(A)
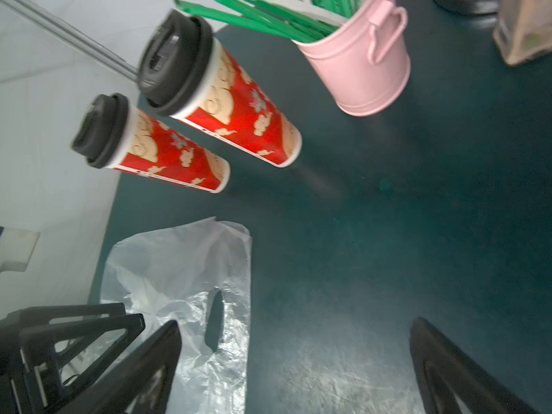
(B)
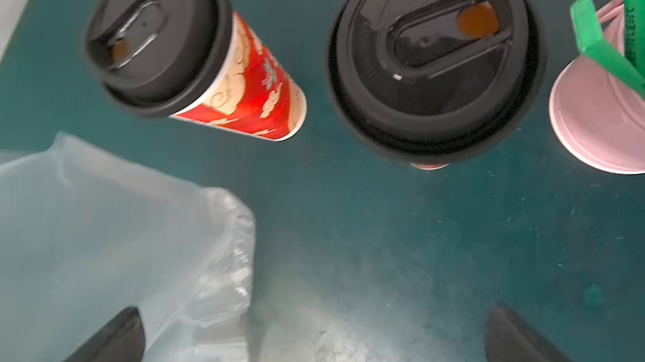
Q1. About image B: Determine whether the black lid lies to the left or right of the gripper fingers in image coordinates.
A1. Right

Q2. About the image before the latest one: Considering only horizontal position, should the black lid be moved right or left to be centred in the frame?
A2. Right

